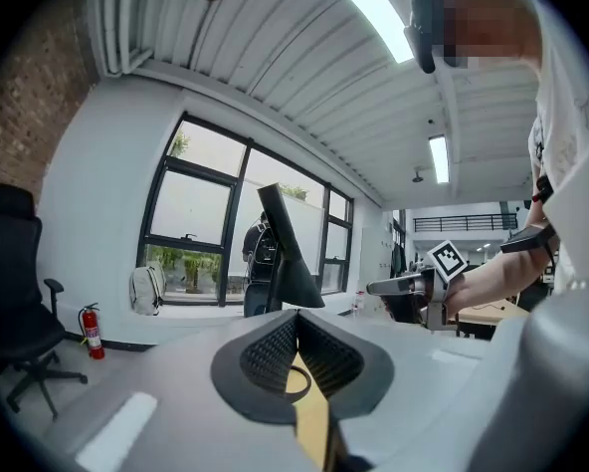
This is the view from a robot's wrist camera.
Of the lamp at (283, 266) and pixel (373, 173), the one in front from the camera's view is the lamp at (283, 266).
The distance between the lens and pixel (294, 115) is 169 centimeters.
distance from pixel (290, 158) to the lamp at (283, 266) is roughly 235 centimeters
Seen from the camera, pixel (290, 158) lies further off than pixel (209, 248) by about 72 centimeters.
The image puts pixel (333, 168) at a depth of 255 centimeters.
